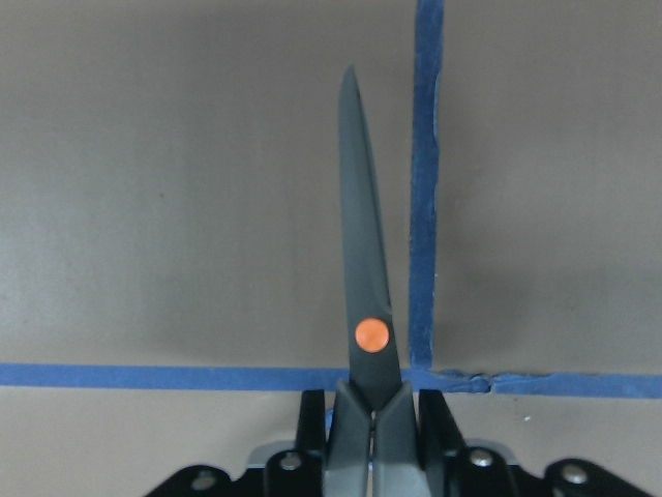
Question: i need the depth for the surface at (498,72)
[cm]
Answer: About 17.9 cm.

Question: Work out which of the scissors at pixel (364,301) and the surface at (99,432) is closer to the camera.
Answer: The scissors at pixel (364,301).

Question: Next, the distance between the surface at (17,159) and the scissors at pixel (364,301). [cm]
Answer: About 15.3 cm.

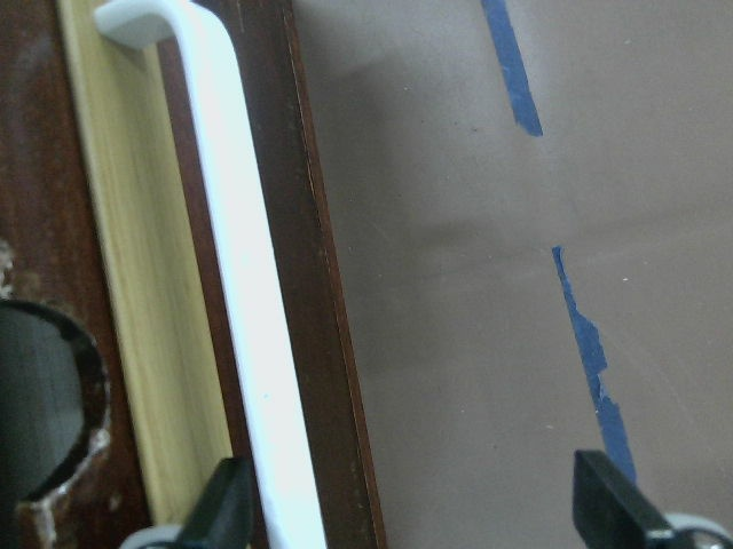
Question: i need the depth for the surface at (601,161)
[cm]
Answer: About 23.6 cm.

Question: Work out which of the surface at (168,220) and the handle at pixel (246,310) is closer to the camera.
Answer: The handle at pixel (246,310).

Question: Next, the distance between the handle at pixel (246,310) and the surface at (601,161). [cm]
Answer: About 18.5 cm.

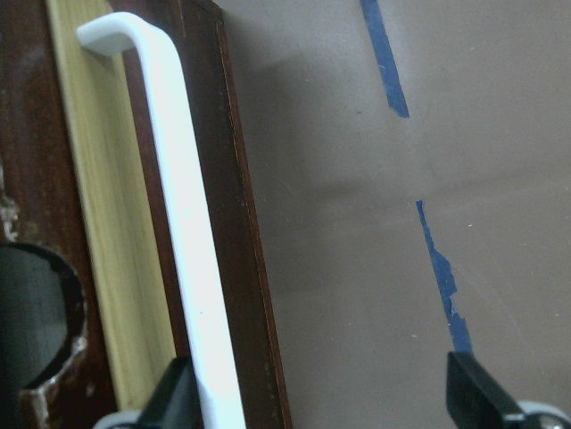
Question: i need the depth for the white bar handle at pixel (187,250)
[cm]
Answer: About 12.7 cm.

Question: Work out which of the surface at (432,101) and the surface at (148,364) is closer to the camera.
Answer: The surface at (148,364).

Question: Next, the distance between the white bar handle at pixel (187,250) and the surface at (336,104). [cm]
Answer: About 17.9 cm.

